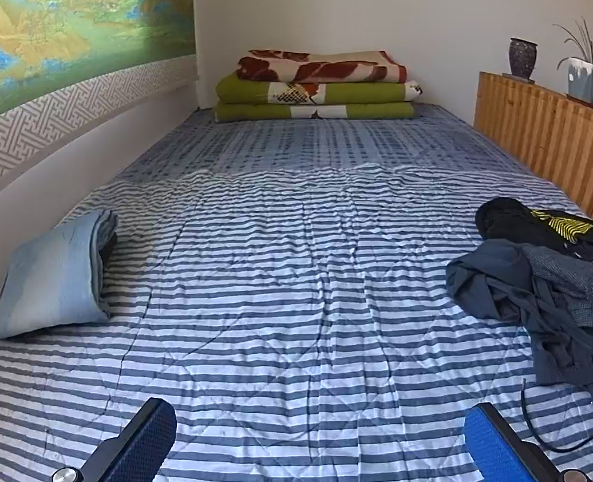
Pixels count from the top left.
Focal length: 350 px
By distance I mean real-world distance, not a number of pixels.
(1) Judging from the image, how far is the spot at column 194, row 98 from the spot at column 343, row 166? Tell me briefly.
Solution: About 123.2 cm, straight-line.
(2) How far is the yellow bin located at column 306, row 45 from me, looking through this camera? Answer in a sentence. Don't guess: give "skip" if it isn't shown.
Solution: skip
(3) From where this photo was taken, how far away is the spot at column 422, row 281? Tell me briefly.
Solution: About 50.8 cm from the camera.
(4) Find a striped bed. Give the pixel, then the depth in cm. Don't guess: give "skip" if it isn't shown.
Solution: column 291, row 309, 47.9 cm
